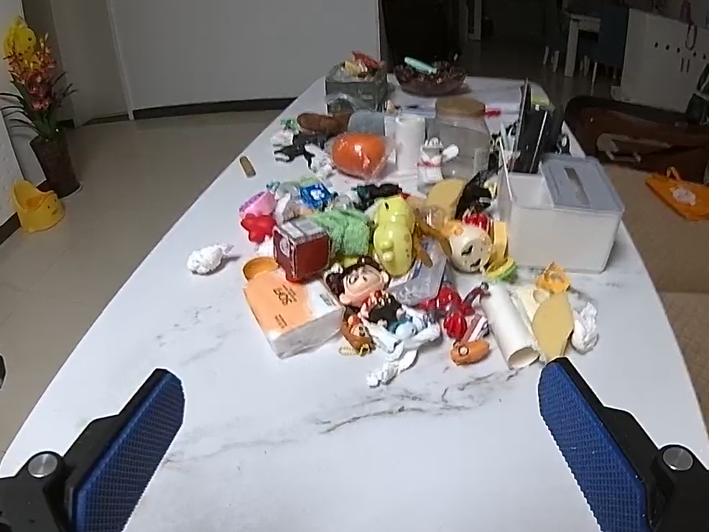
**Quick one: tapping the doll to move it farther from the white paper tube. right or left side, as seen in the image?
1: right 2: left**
1: right

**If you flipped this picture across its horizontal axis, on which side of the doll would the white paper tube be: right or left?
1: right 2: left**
1: right

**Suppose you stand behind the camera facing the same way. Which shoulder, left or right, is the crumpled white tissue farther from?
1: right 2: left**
1: right

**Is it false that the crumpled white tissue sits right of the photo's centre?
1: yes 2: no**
1: yes

